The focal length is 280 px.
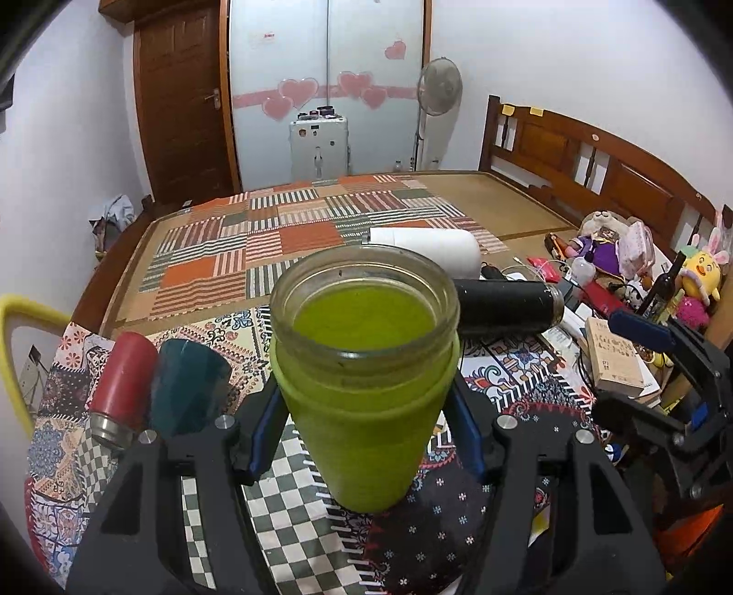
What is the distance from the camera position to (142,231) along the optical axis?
0.889 m

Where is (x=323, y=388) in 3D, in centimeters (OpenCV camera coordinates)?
(-1.1, 2.4, 7.0)

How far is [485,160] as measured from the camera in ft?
4.960

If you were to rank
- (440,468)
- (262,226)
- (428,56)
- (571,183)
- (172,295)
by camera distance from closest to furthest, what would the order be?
(440,468), (172,295), (262,226), (571,183), (428,56)

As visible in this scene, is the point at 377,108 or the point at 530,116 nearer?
the point at 530,116

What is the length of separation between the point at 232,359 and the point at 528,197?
4.978 ft

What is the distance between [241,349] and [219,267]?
53.9 cm

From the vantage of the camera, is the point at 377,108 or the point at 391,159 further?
the point at 391,159

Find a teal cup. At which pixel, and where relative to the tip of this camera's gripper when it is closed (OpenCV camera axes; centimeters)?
[188, 388], offset (-13.8, 3.7, 4.7)

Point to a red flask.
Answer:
(120,388)

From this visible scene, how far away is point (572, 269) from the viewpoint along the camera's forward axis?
0.582m

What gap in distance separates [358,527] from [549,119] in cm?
161.0

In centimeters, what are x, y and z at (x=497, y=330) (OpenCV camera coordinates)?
(13.7, 3.7, 27.2)

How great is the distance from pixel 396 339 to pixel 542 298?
9.56 inches

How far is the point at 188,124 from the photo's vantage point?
1782mm

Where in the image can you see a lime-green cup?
(363,397)

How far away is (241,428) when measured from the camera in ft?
0.233

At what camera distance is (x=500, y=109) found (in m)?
1.245

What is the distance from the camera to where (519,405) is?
0.229m

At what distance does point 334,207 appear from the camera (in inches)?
39.71
